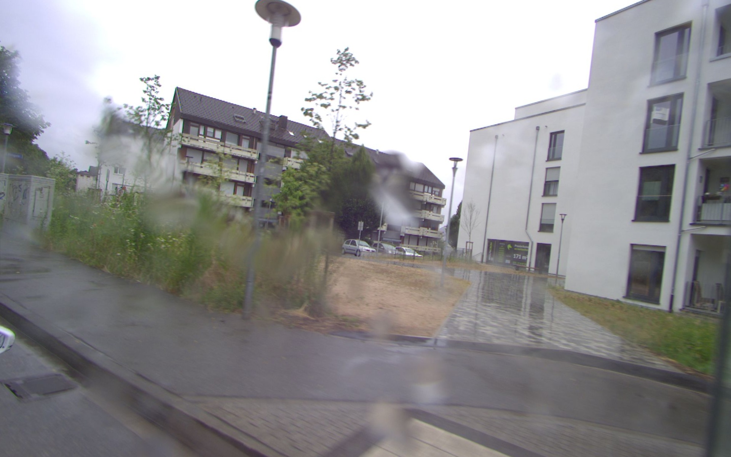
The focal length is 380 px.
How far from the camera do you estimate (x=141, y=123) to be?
12.0 meters

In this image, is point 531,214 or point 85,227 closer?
point 85,227

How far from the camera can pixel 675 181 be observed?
15.7m

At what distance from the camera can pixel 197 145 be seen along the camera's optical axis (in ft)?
133

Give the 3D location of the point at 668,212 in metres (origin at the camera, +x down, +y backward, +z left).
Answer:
(-1.09, -15.97, -12.80)

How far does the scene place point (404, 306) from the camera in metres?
8.60

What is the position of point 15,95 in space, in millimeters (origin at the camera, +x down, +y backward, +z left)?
(-11598, -31684, 29676)

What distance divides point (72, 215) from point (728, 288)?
77.4 feet

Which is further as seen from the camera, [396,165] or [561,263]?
[396,165]

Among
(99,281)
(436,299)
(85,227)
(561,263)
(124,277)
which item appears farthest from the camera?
(561,263)

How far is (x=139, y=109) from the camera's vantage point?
12168 millimetres

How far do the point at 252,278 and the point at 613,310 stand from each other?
1490 cm

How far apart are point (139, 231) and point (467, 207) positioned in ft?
117

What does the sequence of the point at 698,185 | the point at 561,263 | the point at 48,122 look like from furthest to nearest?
the point at 48,122, the point at 561,263, the point at 698,185

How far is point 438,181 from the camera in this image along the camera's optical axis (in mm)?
64356

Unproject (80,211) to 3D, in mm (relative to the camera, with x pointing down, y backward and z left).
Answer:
(-690, -10056, 7666)

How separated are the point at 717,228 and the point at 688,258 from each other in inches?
56.4

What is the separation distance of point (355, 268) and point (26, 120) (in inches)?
1397

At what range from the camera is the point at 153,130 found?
12737 mm

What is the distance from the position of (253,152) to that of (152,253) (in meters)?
39.4

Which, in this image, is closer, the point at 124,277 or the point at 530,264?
the point at 124,277

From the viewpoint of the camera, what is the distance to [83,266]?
738cm

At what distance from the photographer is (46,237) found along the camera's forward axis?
367 inches
